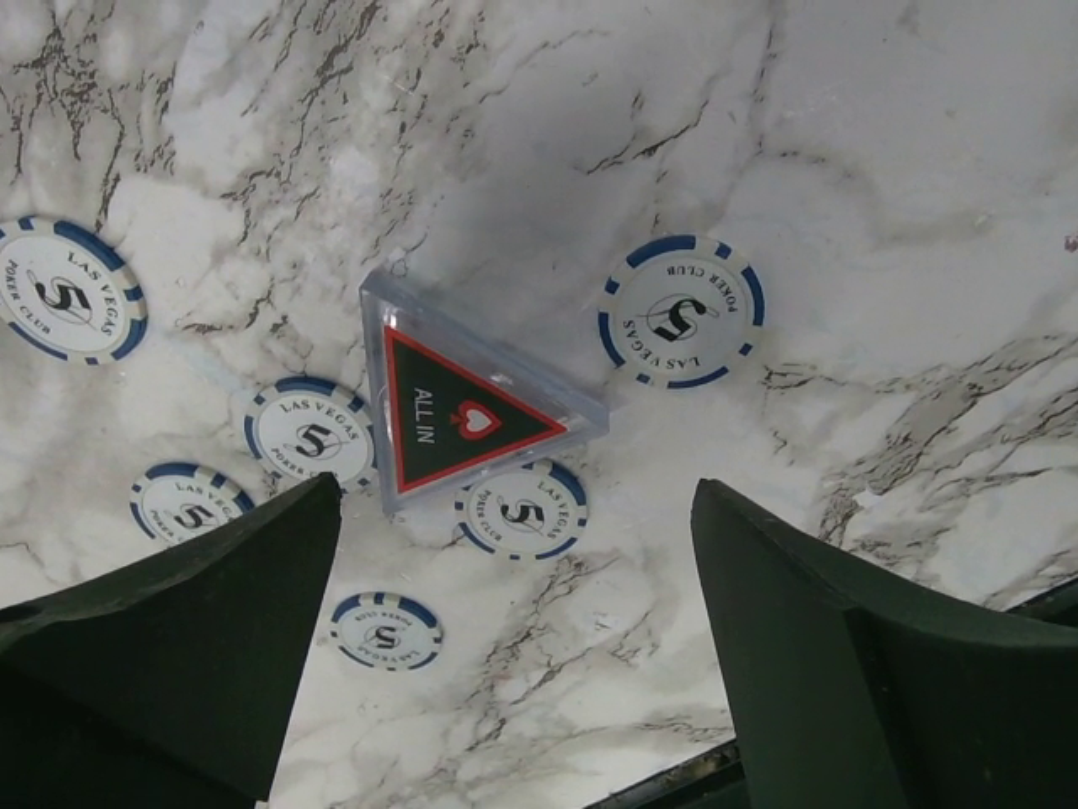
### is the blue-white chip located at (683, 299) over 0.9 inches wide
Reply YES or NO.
YES

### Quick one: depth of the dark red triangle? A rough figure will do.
It's about 7 inches away.

